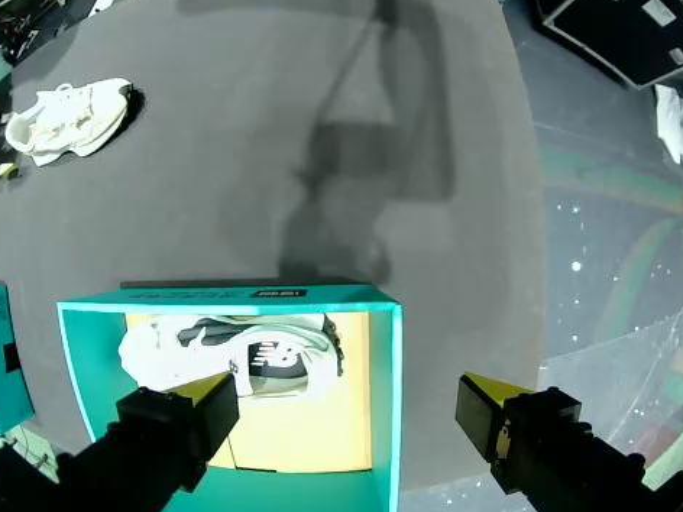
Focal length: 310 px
Distance between pixel (573, 288) and pixel (379, 19) please
[mm] Leave out the unit.

1440

Estimate the camera's range to pixel (466, 271). [mm] Leave out the unit.

395

Need the camera-distance difference: pixel (573, 288) minus pixel (306, 117). [mm] Leave out the unit.

797

Roughly how far is pixel (132, 227) from pixel (203, 83) in the actual scene? [mm] Leave out the unit.

235

What depth would a depth sensor at the camera report for pixel (379, 19)? [mm] Leave out the unit.

383

Which is nearest the camera out of pixel (546, 480) and pixel (203, 83)?

pixel (546, 480)

